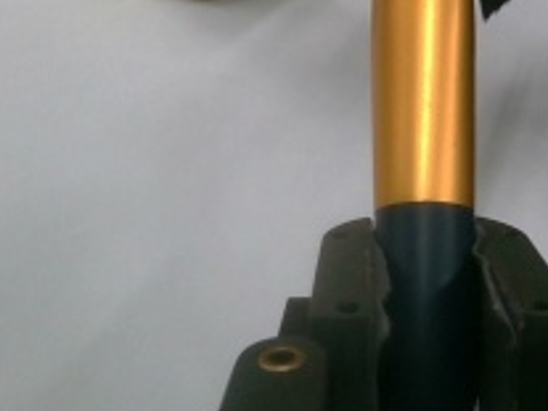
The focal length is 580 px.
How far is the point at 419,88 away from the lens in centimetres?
8.3

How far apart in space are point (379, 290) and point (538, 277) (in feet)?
0.071

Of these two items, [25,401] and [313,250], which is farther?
[313,250]

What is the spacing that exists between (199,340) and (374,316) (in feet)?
0.399

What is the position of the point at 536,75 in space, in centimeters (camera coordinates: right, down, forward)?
(15.7, -7.8, 32.7)

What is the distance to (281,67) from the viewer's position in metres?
0.295

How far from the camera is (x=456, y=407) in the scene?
7.7 centimetres

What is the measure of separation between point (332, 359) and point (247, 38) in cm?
26.7

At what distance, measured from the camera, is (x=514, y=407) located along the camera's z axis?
2.57 inches

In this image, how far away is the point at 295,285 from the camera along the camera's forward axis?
201mm

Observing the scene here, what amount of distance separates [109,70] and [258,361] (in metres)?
0.235

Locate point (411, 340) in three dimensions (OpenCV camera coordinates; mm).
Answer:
(19, 19, 78)

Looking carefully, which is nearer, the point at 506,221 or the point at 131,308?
the point at 131,308

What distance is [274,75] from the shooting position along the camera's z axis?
28.9 cm

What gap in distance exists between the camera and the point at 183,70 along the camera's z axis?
28.3 cm

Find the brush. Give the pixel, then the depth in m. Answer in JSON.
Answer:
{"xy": [422, 83], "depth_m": 0.083}

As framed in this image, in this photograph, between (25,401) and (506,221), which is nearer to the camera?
(25,401)

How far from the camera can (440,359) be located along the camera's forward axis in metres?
0.077
